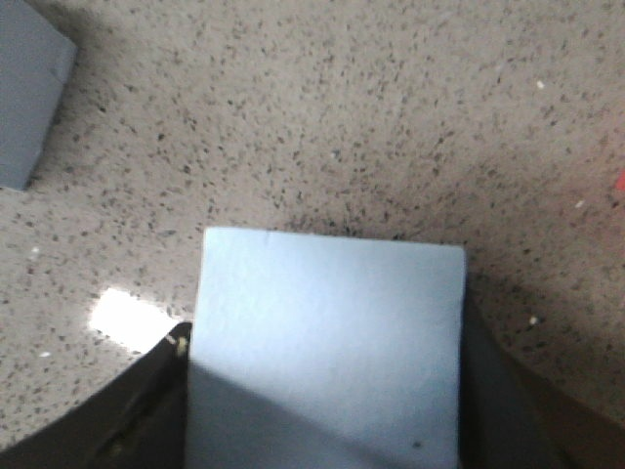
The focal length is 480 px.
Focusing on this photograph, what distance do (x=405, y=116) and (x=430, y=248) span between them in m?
0.093

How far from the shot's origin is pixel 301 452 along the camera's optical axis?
9.2 cm

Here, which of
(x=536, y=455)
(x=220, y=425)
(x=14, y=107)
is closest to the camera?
(x=536, y=455)

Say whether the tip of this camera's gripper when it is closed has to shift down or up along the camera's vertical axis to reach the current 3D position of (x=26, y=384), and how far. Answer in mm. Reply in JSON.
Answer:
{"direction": "down", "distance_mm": 25}

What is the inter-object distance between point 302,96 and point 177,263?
0.078 meters

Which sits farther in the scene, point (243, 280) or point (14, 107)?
point (14, 107)

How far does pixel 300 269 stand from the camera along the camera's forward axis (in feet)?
0.319

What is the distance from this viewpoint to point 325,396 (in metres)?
0.093

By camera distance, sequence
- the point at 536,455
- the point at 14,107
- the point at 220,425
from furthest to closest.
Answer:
1. the point at 14,107
2. the point at 220,425
3. the point at 536,455

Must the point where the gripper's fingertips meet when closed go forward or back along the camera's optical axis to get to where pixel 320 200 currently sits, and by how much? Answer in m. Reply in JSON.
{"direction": "forward", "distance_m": 0.059}

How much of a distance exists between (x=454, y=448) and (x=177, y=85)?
0.513ft

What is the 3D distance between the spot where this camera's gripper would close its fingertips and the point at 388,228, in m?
0.068

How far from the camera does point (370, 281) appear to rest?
0.096 meters

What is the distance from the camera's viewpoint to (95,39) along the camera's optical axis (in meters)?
0.193

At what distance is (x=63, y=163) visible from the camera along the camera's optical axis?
0.186 m

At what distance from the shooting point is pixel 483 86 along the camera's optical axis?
17.7 cm

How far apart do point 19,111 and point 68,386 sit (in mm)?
99

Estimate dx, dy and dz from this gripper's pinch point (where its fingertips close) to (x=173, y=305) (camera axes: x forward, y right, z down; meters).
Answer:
(0.058, -0.052, -0.002)

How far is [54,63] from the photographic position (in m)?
0.183

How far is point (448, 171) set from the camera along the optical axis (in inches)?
6.83

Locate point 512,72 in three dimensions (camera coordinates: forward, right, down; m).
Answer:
(0.177, 0.074, -0.055)

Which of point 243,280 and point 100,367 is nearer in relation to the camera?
point 243,280

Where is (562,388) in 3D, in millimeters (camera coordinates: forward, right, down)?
(160, 83, 54)

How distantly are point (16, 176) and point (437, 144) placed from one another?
15.6 centimetres

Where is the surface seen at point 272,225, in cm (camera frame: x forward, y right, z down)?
(17.6, -1.3, 0.1)

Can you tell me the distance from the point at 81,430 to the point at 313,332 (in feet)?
0.140
